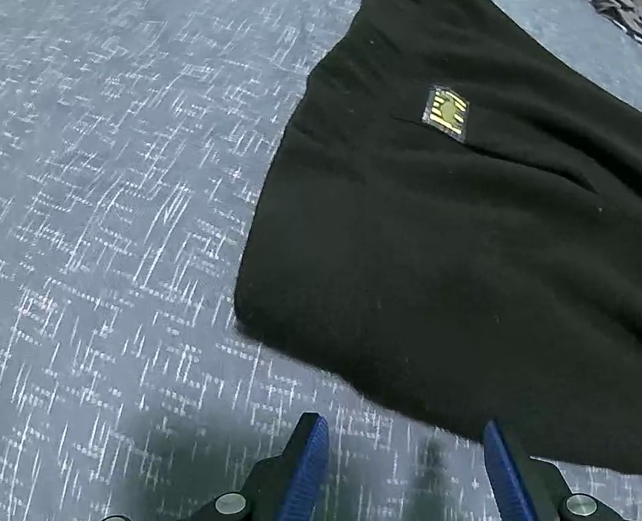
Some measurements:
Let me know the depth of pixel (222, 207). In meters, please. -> Pixel (222, 207) sits about 0.175 m away.
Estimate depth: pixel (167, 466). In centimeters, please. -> It's about 12.3 cm away.
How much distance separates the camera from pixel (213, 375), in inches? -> Close to 5.6 in.
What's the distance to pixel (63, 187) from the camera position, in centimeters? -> I'd estimate 16.2 cm.
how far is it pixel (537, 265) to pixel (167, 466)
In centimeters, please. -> 18.8 cm or so.
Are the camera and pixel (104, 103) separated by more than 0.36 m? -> No
